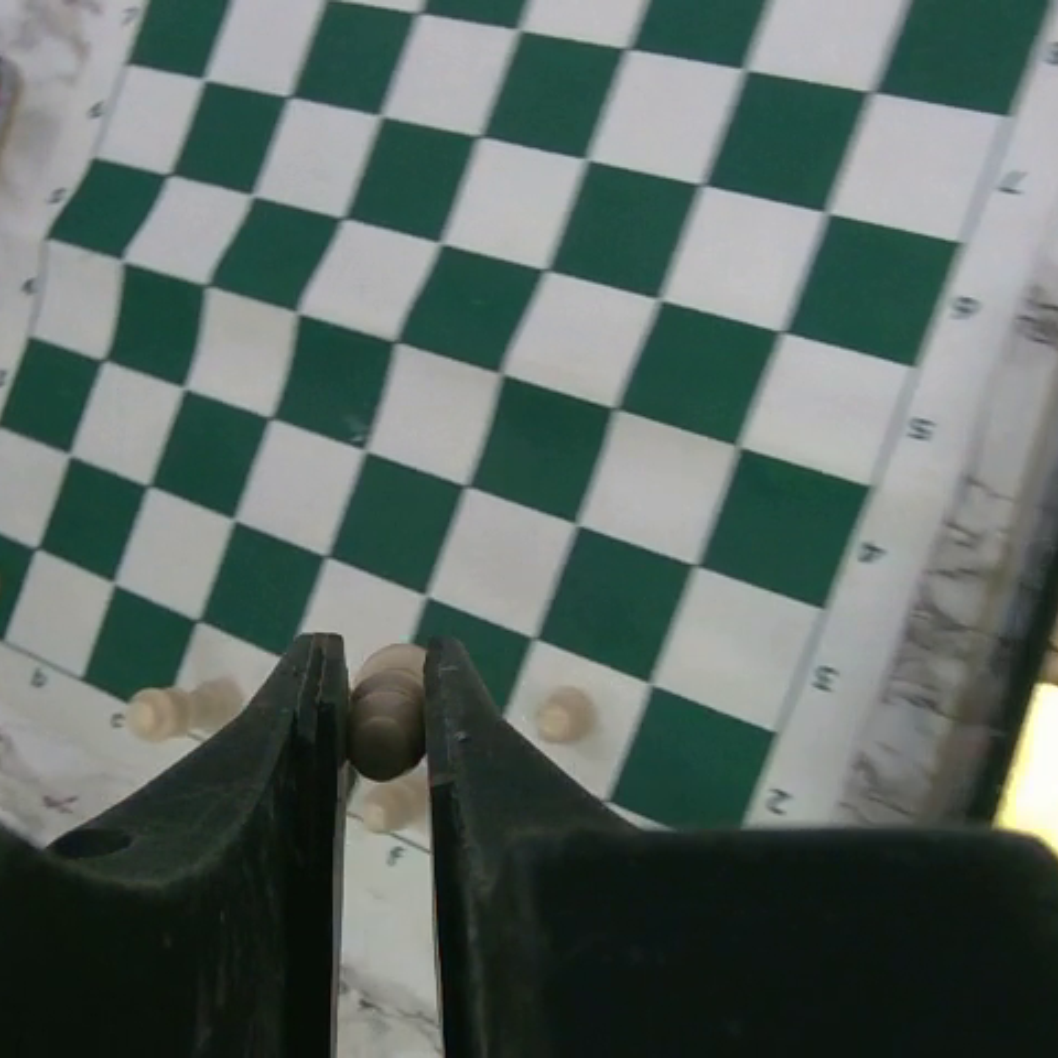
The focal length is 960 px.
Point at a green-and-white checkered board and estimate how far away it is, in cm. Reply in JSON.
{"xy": [523, 287], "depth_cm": 30.2}
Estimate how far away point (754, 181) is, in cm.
28.3
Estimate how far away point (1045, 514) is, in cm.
23.4
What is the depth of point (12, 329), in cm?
36.6
